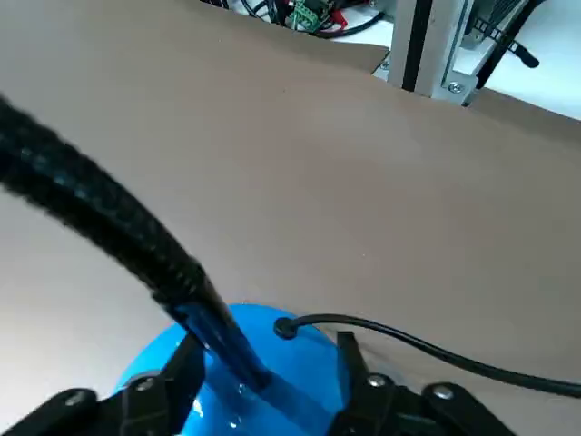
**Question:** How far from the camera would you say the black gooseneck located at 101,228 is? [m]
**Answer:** 0.046 m

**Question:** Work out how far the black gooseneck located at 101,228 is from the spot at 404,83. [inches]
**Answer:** 10.8 in

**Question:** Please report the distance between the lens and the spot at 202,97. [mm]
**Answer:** 309 mm

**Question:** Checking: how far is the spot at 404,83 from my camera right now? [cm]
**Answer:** 27.2 cm

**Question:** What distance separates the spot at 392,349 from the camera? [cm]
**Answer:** 18.5 cm

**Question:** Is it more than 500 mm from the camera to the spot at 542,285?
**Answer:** no

